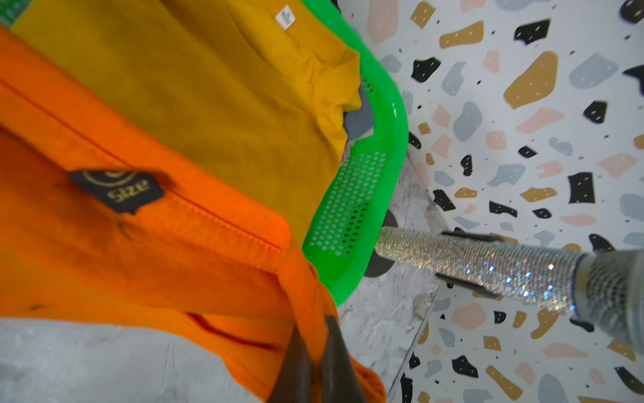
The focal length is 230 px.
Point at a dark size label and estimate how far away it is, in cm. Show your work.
Location: (118, 189)
Edge pixels: (115, 211), (116, 171)
Span in pixels = sqrt((116 - 115)**2 + (211 - 171)**2) = 40 px
Real span ~ 1.2 cm
Distance = focal length * real span / span in pixels = 230 * 1.2 / 40 = 6.9 cm
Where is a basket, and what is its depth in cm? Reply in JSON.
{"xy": [348, 209], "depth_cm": 28.0}
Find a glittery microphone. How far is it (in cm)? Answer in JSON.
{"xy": [470, 265], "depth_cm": 18.5}
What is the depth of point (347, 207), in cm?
28.2
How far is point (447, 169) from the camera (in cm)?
41.9
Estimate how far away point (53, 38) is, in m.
0.136
